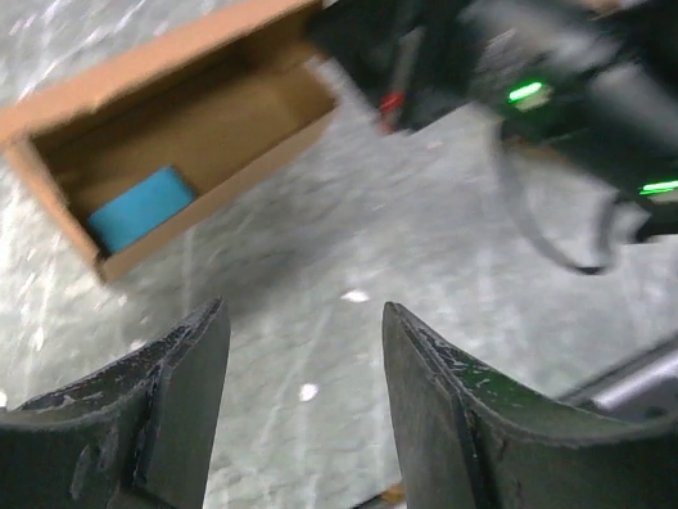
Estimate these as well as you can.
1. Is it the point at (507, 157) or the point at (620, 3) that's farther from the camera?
The point at (507, 157)
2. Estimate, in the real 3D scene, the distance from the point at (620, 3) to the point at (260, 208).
22.7 centimeters
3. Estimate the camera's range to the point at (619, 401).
39.1 centimeters
